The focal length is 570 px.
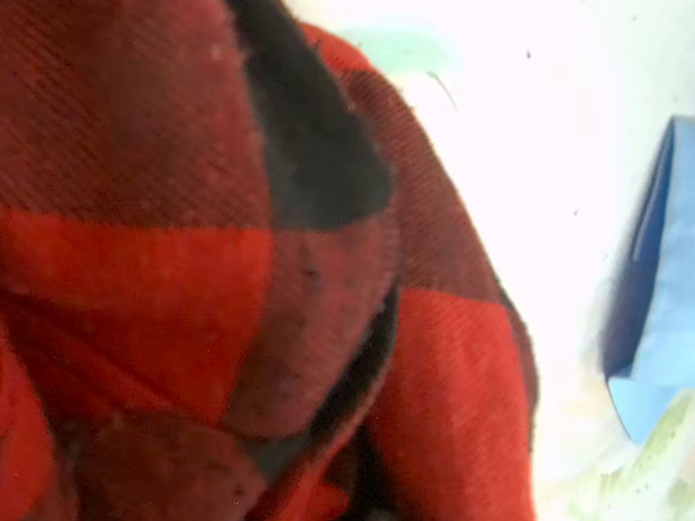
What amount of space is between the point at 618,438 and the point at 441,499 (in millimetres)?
259

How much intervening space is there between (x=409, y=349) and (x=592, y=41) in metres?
0.156

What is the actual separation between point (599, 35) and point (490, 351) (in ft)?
0.493

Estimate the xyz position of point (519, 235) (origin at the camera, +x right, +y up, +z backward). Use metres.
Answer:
(0.053, 0.009, -0.218)

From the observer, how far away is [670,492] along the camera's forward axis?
395 millimetres

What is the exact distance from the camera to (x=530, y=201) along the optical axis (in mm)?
215

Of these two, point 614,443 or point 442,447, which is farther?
point 614,443

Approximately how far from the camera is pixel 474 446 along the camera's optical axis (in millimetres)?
96

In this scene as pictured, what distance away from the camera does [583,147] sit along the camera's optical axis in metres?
0.226

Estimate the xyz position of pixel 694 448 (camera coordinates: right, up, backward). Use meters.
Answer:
(0.180, -0.096, -0.396)

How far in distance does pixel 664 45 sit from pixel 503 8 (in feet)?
0.292

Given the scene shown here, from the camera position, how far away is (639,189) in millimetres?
261

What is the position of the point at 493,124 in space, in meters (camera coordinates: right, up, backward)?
(0.040, 0.039, -0.190)

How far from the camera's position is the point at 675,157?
0.259m

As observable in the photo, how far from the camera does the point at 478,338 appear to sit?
9.5 cm

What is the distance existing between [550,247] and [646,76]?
0.064m

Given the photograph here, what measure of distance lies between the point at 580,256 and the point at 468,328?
0.168 m

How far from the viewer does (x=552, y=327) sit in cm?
25.2

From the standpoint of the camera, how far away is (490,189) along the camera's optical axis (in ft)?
0.654
